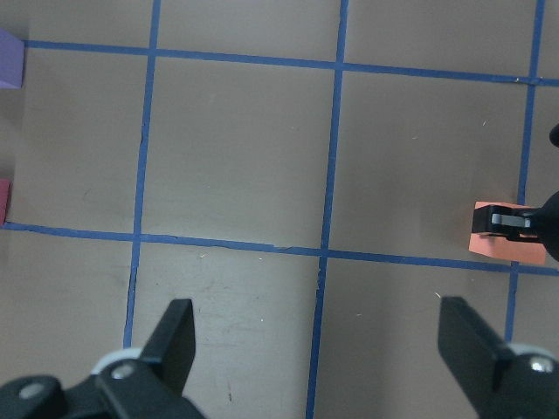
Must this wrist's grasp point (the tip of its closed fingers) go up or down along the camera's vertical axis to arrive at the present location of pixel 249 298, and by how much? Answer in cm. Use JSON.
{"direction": "down", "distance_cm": 7.7}

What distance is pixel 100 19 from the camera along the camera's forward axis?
520 millimetres

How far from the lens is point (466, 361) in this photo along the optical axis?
122mm

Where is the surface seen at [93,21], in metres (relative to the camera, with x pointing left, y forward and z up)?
(0.247, 0.520, 0.239)

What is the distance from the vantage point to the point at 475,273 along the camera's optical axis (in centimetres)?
51.3

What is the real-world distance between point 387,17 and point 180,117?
0.951 feet

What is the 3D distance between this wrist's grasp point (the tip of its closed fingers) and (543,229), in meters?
0.29

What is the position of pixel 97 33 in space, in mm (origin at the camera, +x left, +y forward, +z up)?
(241, 520, 223)

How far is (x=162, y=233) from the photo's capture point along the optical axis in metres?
0.52

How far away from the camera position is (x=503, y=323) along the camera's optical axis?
513mm

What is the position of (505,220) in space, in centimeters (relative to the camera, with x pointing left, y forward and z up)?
(-21.1, 39.3, -1.2)

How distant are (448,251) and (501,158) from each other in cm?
13.5

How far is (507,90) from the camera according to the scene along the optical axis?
0.51 m

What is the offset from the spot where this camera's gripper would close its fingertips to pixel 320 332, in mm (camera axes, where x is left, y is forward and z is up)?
(-31, 357, -118)

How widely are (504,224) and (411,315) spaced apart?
17.8cm

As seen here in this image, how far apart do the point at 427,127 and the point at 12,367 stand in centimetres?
61.3

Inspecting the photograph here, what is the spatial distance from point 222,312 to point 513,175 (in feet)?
1.33

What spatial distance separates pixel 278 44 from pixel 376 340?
39.4 cm

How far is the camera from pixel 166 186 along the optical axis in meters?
0.52

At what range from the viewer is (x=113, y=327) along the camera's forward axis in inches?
20.51

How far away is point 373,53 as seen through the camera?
1.686 ft

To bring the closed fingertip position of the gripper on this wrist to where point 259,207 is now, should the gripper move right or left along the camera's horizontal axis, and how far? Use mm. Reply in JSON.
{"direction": "left", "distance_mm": 45}
